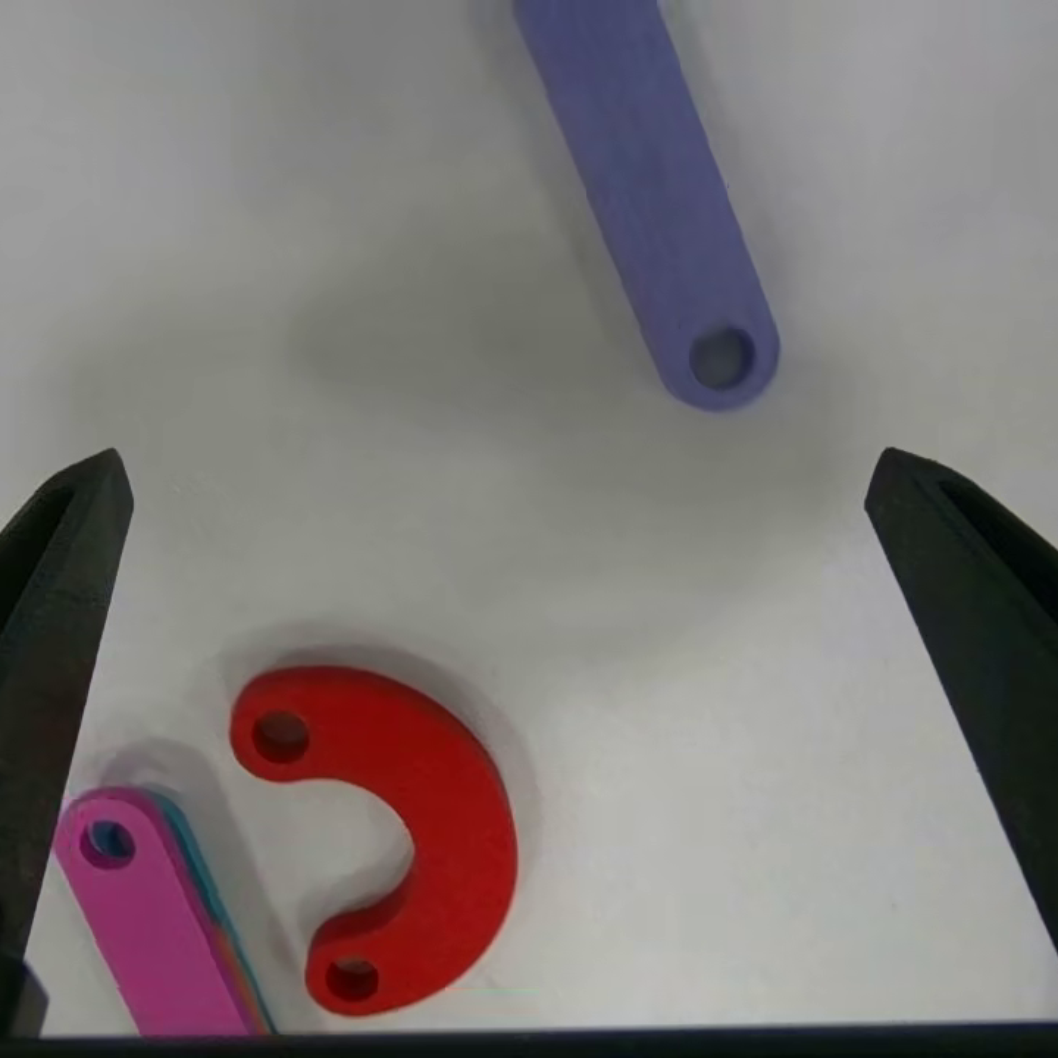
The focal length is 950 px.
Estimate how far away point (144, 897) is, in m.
0.17
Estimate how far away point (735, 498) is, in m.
0.15
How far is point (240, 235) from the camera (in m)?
0.15
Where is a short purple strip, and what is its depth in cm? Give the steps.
Location: (653, 207)
Edge pixels: (590, 218), (717, 169)
Apparent size = √((717 − 590)² + (218 − 169)²) = 136 px
Physical size ≈ 1.9 cm
Depth = focal length × physical size / apparent size = 950 × 1.9 / 136 = 13.3 cm
